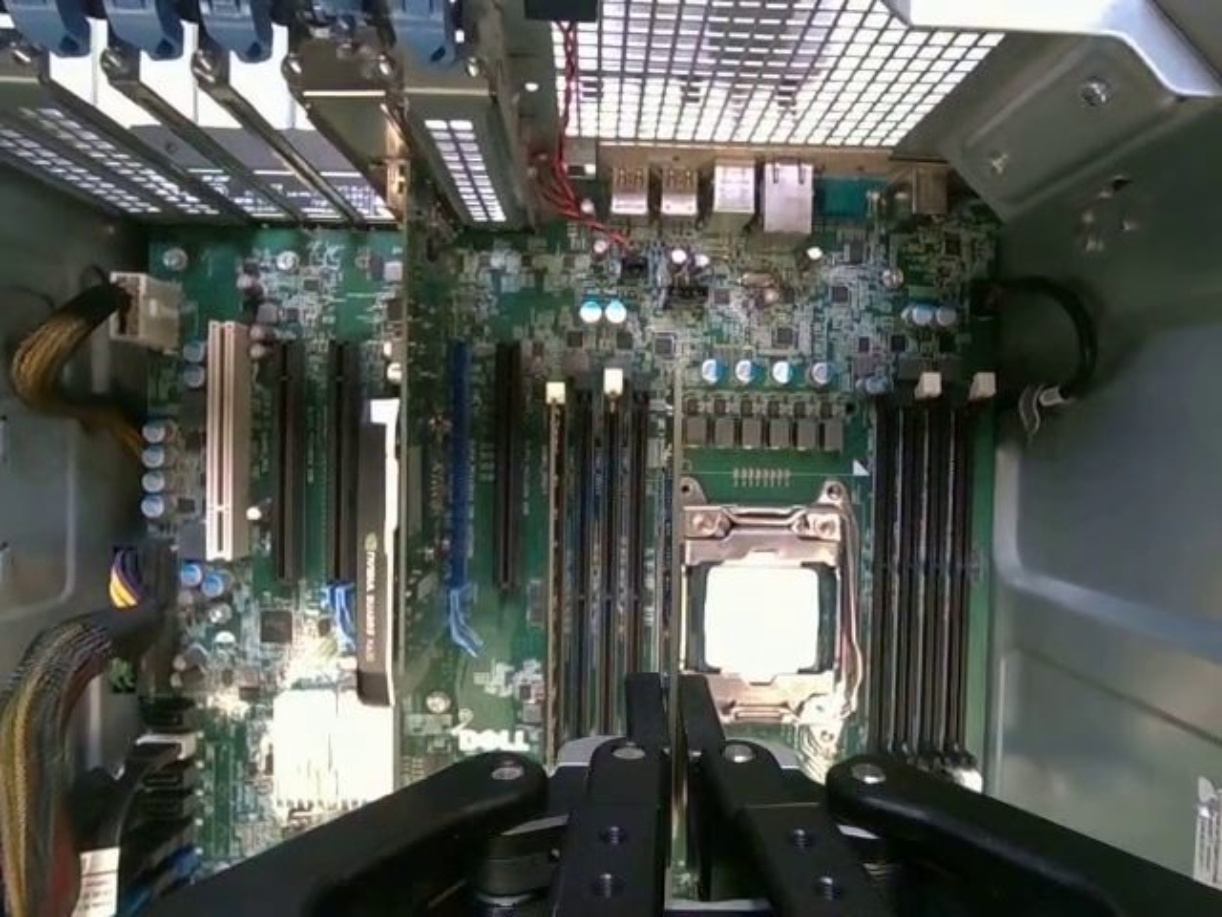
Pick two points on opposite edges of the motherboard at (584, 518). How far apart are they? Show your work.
Real size ≈ 30.8 cm
Opposite edges: (177, 551), (990, 487)
Apparent size = √((990 − 177)² + (551 − 487)²) = 816 px
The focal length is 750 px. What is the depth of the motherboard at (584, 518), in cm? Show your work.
Depth = focal length × real size ÷ apparent size = 750 × 30.8 ÷ 816 = 28.3 cm
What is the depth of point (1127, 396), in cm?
22.2
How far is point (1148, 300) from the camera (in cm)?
21.1
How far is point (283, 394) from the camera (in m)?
0.274
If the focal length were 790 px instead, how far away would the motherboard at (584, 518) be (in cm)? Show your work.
Depth = focal length × real size ÷ apparent size = 790 × 30.8 ÷ 816 = 29.8 cm
